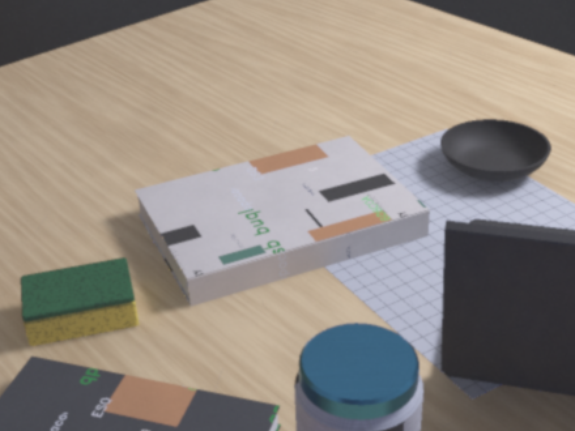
Looking at this photo, is the sponge located at (77,302) farther from the camera than the bowl located at (495,149)?
a: No
b: Yes
a

How much is the distance from the bowl located at (495,149) to the surface at (203,406)?
a: 20.6 centimeters
b: 48.0 centimeters
c: 31.4 centimeters
d: 73.4 centimeters
b

Which sits in front relative to the camera, the surface at (458,214) or the surface at (516,289)?
a: the surface at (458,214)
b: the surface at (516,289)
b

Looking at this photo, is the surface at (35,400) farther from the camera than the surface at (267,280)?
a: No
b: Yes
a

Is it the surface at (280,98) or the surface at (170,191) that's closer to the camera?
a: the surface at (170,191)
b: the surface at (280,98)
a

Find the depth of the surface at (203,406).
a: 34.0 centimeters
b: 64.9 centimeters
c: 124.0 centimeters
b

Please estimate how far the sponge located at (77,302) lies from the surface at (35,400).
a: 20.1 centimeters
b: 40.0 centimeters
c: 10.1 centimeters
d: 5.1 centimeters
c

